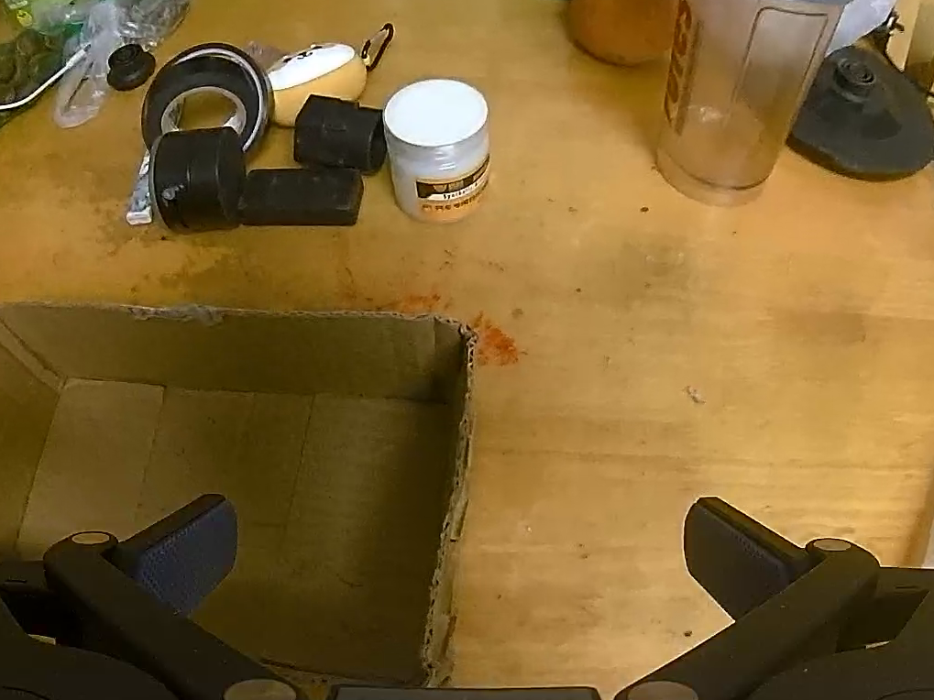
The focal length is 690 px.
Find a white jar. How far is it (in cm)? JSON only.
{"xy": [438, 150], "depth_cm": 33.1}
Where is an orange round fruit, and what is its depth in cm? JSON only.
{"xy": [624, 10], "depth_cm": 40.5}
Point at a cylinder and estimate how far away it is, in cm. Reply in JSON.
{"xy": [195, 180], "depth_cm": 33.8}
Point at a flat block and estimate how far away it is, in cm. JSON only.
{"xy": [303, 196], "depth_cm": 37.5}
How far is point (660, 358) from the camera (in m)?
0.332
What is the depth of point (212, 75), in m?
0.364
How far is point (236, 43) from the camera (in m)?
0.484
